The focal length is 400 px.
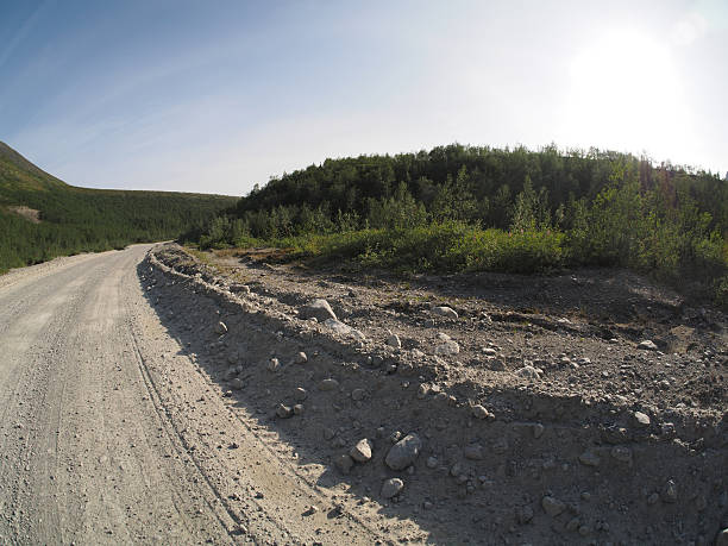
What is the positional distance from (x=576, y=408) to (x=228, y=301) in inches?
196

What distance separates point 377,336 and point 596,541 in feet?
9.05

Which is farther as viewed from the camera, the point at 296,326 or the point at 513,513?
the point at 296,326

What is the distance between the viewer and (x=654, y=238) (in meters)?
6.56

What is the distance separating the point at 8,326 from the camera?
6.61m

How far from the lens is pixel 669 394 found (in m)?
2.90

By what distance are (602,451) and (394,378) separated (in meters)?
1.54

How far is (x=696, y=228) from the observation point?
6.81 meters

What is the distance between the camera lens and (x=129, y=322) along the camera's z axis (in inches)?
258

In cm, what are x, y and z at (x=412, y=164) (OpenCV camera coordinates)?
(244, -547, 2045)

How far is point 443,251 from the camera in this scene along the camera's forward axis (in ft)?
26.6

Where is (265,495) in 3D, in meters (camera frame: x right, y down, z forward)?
(-0.63, 1.42, 2.58)

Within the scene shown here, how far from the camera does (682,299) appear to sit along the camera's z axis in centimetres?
555

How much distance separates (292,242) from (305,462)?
464 inches

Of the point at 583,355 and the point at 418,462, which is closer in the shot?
the point at 418,462

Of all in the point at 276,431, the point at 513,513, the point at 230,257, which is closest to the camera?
the point at 513,513

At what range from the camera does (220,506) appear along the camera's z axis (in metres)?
2.48

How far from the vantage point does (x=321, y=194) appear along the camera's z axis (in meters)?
21.5

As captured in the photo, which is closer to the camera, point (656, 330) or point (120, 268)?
point (656, 330)

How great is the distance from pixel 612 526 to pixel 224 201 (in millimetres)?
79124

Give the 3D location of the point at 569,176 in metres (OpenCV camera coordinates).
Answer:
(7.57, -3.55, 14.92)

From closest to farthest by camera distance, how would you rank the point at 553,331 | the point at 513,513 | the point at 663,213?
the point at 513,513 → the point at 553,331 → the point at 663,213

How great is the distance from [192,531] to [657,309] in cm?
575
